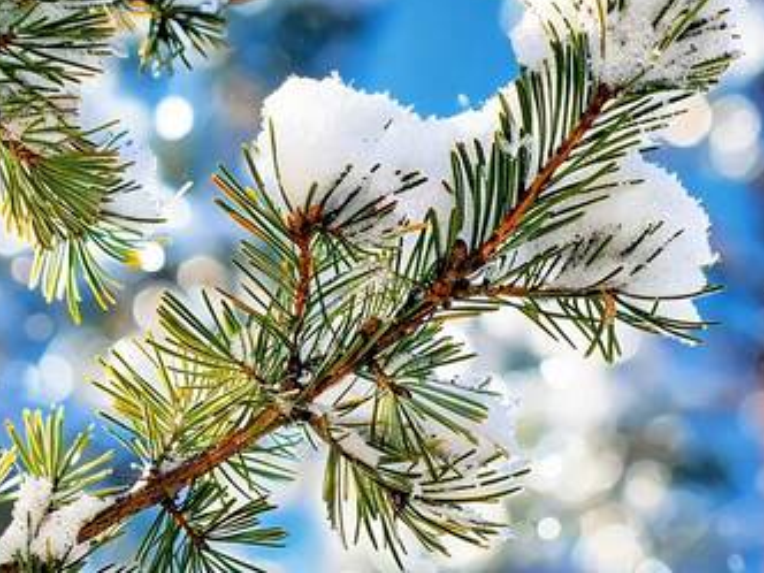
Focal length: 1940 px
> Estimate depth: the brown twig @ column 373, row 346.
Roughly 71.5 centimeters.
